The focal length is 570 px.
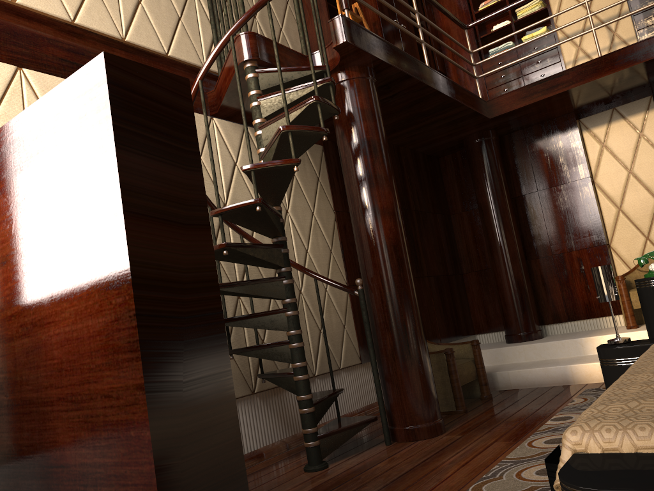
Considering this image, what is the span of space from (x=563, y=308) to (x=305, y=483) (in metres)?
3.36

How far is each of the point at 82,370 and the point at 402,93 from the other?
301 centimetres

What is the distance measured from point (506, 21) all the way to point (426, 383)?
4.13 meters

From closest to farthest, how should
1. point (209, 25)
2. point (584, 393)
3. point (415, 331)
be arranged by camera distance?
point (415, 331), point (584, 393), point (209, 25)

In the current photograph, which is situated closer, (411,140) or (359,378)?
(359,378)

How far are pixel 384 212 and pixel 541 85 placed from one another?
2.22 meters

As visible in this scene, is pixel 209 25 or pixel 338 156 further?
pixel 338 156

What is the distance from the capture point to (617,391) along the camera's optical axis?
62.3 inches

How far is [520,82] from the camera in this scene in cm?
551

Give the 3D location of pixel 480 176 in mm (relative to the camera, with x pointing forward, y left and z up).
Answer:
(5189, -1407, 635)

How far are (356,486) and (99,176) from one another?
1691 millimetres

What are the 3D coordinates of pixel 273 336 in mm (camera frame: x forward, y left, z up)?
(3650, 344, -587)

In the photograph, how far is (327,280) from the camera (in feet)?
11.1

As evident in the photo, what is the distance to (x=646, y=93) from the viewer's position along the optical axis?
4855 millimetres

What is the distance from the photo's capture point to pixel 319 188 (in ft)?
14.6

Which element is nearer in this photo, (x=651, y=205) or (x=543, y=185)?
(x=651, y=205)

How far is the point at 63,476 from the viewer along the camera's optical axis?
66.0 inches

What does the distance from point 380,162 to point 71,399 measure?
2224mm

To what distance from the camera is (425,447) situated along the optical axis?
293 centimetres

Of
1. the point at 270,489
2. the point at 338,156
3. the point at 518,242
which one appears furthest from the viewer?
the point at 518,242

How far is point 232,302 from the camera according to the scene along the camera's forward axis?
11.3ft

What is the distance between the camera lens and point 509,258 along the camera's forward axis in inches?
198

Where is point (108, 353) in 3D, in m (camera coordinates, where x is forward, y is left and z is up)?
(1.55, 0.60, -0.30)
